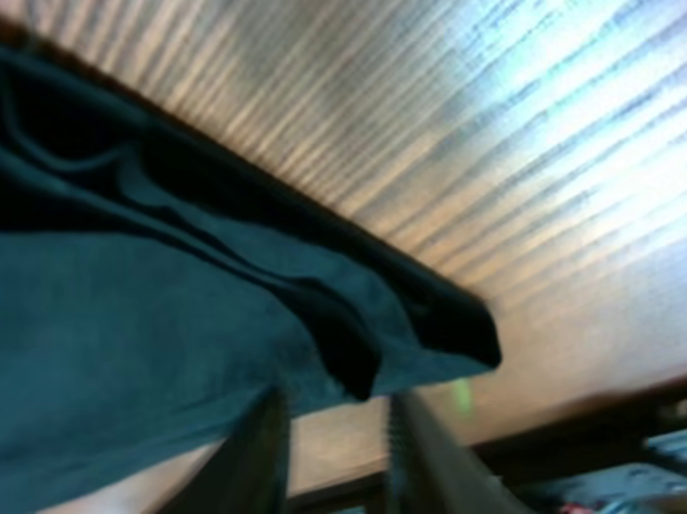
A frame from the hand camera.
The Euclidean distance from the gripper fingertips to the garment at <91, 281> is 0.104 m.
